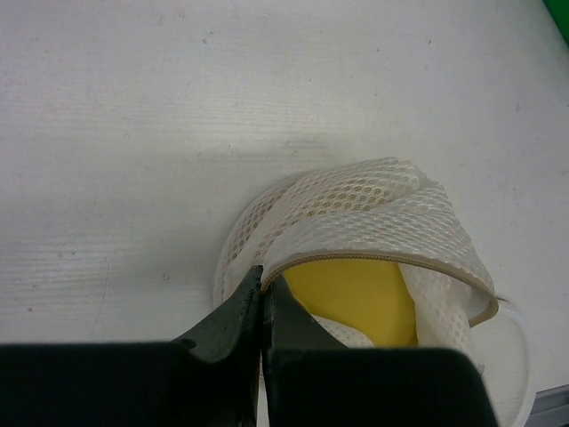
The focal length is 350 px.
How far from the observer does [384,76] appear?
0.800ft

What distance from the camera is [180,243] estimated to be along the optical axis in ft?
0.700

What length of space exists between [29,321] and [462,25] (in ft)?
1.150

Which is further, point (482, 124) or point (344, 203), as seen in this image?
point (482, 124)

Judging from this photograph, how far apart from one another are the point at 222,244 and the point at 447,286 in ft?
0.448

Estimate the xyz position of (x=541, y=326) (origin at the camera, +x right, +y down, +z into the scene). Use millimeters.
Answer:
(239, 104, 326)

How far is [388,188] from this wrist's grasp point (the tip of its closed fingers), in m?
0.067

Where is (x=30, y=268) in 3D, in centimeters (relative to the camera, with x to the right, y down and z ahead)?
(-14.4, 2.9, 19.0)

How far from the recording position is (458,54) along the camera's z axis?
0.858ft

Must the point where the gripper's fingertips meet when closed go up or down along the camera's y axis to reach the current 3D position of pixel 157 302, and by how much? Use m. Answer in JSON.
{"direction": "down", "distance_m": 0.029}

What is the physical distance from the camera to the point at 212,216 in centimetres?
21.7

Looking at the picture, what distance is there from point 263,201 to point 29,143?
13.1 centimetres

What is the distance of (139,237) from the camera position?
20.6 centimetres

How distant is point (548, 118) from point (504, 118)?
51 millimetres

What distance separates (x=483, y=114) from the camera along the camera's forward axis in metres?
0.274

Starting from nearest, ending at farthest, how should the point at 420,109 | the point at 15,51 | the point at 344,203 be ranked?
the point at 344,203, the point at 15,51, the point at 420,109

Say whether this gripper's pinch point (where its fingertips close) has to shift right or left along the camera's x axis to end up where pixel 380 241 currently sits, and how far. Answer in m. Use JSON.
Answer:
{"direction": "right", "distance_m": 0.042}

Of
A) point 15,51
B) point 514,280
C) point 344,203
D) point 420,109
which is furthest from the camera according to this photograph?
point 514,280

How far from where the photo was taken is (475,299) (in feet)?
0.630

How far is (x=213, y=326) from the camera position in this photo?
0.086m

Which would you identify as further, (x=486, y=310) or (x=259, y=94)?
(x=259, y=94)

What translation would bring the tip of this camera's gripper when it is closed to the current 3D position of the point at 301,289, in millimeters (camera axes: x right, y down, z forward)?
(15, 19, 60)

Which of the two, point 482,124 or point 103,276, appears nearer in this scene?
point 103,276

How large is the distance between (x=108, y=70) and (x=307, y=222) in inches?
5.72

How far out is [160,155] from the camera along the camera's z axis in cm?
20.4

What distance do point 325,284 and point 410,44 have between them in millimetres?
181

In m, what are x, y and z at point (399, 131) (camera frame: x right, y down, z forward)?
(0.080, -0.062, 0.252)
